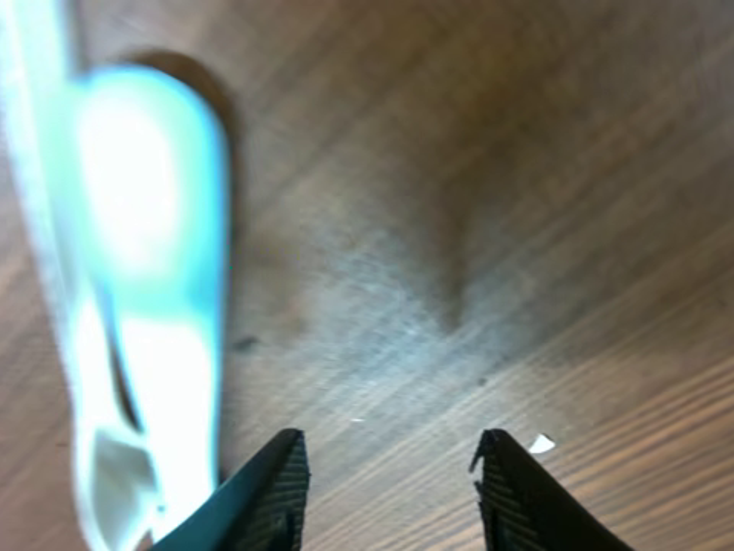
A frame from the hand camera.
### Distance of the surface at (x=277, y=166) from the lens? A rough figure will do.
around 9 cm

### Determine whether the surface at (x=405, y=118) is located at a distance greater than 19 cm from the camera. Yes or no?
no

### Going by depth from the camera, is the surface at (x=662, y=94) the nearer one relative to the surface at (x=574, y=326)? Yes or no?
yes

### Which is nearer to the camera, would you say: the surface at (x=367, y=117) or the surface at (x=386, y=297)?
the surface at (x=367, y=117)

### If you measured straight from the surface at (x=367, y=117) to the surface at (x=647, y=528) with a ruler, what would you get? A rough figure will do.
around 17 cm

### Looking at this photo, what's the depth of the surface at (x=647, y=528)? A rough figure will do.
around 16 cm

